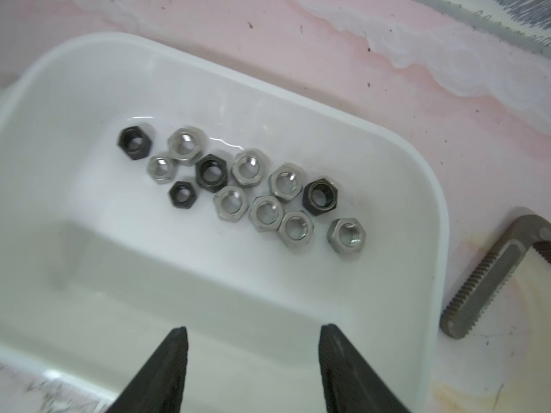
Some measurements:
Question: Suppose someone rolled the silver nut @ (x=266, y=215) directly at the matte black hexagonal nut @ (x=133, y=139). Would it head toward the right or left of the photo?
A: left B: right
Answer: A

Question: Suppose the picture is mirrored top-to-bottom. Is the silver nut @ (x=266, y=215) then to the right or left of the matte black hexagonal nut @ (x=133, y=139)?
A: right B: left
Answer: A

